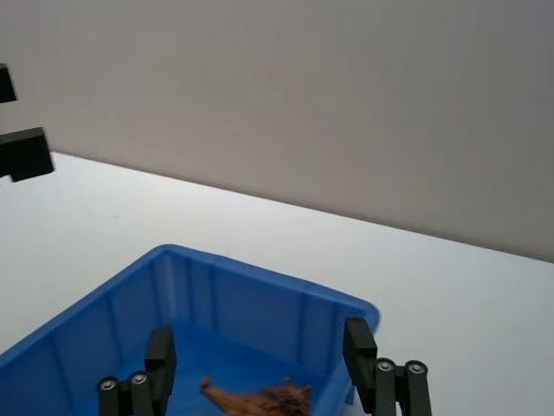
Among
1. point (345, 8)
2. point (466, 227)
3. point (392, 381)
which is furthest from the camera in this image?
point (466, 227)

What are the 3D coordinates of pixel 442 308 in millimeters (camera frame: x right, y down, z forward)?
(148, 90, 394)

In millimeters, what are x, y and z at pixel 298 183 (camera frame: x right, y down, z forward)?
(27, -32, 570)

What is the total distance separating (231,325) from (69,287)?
0.184 metres

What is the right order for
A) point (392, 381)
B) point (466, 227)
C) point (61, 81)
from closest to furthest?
point (392, 381) → point (466, 227) → point (61, 81)

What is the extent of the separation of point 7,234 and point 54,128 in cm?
31.1

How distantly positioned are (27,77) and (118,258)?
45.6 cm

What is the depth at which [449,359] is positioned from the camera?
339 mm

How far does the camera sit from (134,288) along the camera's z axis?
12.22 inches

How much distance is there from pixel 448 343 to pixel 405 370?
9.52 inches

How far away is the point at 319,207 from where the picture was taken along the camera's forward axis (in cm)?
56.9

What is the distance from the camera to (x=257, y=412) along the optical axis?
250 millimetres

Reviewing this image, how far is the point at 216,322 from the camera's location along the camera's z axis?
340 millimetres

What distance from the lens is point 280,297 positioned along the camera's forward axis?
0.985 feet

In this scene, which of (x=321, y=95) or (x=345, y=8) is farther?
(x=321, y=95)

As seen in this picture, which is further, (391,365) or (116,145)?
(116,145)

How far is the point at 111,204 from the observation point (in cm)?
56.4

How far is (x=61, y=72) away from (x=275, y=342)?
1.922 feet

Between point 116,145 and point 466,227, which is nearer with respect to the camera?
point 466,227

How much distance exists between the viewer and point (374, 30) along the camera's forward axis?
1.511ft

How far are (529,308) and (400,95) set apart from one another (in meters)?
0.243

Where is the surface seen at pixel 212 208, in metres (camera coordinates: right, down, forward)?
(-0.084, 0.001, 0.559)

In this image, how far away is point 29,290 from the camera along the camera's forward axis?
39.9 centimetres
